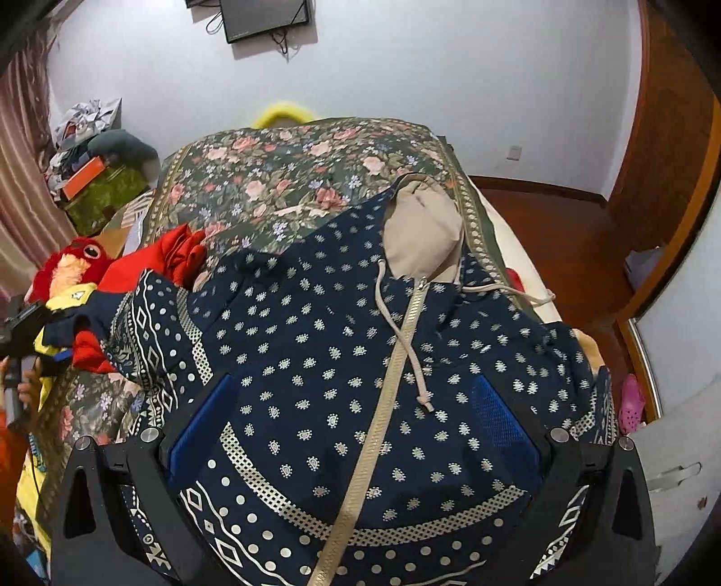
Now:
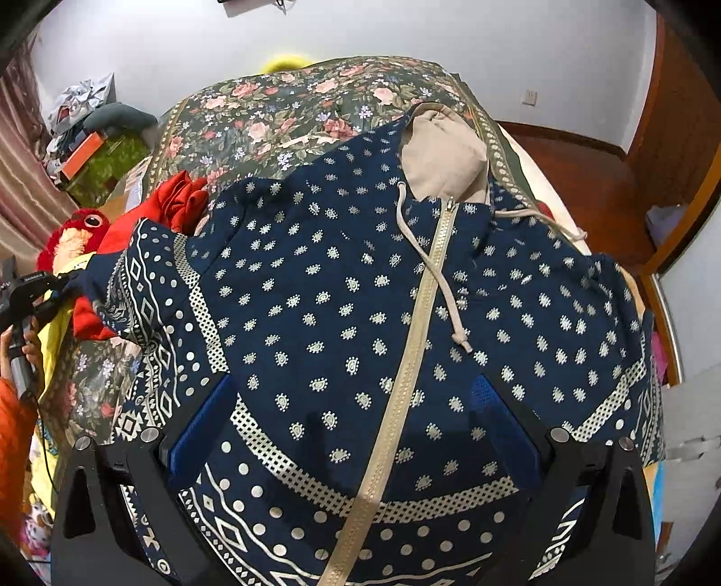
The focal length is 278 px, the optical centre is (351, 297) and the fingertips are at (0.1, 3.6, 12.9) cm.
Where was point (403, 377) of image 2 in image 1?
[375, 431]
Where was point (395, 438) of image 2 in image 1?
[366, 479]
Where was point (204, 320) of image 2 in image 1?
[205, 372]
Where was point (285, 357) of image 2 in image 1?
[277, 411]
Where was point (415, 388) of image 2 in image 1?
[384, 440]
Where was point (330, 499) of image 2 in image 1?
[313, 525]
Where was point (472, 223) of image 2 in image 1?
[440, 300]
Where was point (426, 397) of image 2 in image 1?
[393, 447]
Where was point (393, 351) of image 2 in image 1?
[366, 410]
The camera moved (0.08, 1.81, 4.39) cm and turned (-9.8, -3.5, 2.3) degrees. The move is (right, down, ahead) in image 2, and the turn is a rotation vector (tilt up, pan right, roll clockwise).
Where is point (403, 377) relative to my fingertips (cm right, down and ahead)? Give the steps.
Match in image 1: (375, 431)
Lens distortion: too large to triangulate
Depth by eye ≈ 18.4 cm
Right of the camera ≈ 3.6 cm
Down from the camera ≈ 5.5 cm
From the fingertips = (right, down, depth) - fingertips = (3.6, 5.5, 18.4) - (0.1, 3.6, 12.9) = (3.5, 1.9, 5.5) cm
Between the fingers? no
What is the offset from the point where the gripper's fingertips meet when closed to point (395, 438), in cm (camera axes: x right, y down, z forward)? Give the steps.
Match in image 1: (366, 479)
Lens distortion: too large to triangulate
Depth by eye ≈ 16.0 cm
Right of the camera ≈ 2.8 cm
Down from the camera ≈ 9.0 cm
From the fingertips = (right, down, depth) - fingertips = (2.8, 9.0, 16.0) - (0.1, 3.6, 12.9) = (2.7, 5.4, 3.1) cm
Between the fingers? no
